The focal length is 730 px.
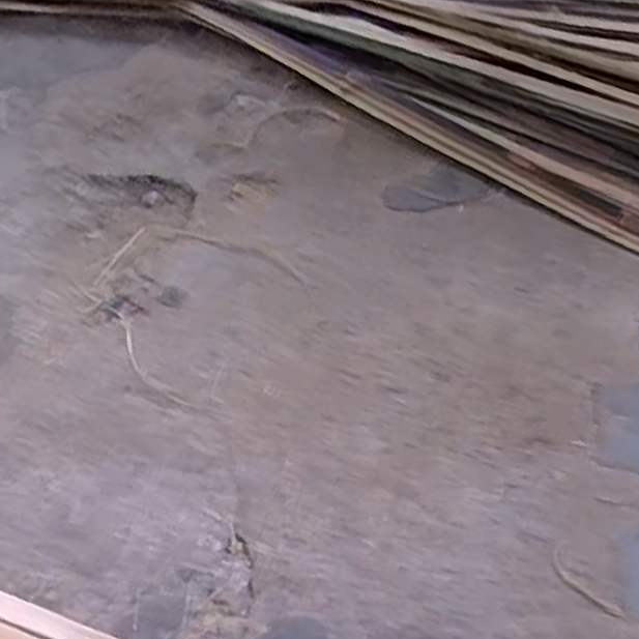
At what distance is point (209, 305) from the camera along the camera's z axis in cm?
86.5

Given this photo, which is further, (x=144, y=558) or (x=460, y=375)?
(x=460, y=375)

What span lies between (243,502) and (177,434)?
0.357 feet

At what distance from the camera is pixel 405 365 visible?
2.599 ft

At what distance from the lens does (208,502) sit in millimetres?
698

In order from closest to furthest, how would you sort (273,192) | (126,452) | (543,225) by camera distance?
(126,452) → (543,225) → (273,192)

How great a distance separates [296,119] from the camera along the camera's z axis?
110.3 centimetres

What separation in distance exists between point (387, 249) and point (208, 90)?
46.0 cm

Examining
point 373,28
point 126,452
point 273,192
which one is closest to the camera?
point 126,452

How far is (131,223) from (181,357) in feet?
0.878

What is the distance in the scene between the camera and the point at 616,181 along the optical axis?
37.01 inches

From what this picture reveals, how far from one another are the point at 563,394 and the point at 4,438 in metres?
0.579

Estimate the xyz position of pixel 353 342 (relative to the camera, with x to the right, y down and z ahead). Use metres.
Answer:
(0.039, 0.025, 0.821)

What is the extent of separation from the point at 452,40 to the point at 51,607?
94.7cm

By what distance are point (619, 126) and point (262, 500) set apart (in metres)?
0.707

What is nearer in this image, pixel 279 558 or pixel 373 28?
pixel 279 558

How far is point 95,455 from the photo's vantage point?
2.444 ft

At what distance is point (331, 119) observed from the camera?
1.079m

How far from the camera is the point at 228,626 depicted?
628mm

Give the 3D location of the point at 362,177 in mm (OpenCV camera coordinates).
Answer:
(59, -191, 980)

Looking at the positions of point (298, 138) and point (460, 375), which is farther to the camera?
point (298, 138)

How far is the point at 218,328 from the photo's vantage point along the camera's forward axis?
0.843 meters

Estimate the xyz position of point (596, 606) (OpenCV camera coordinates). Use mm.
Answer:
(231, 239, 607)
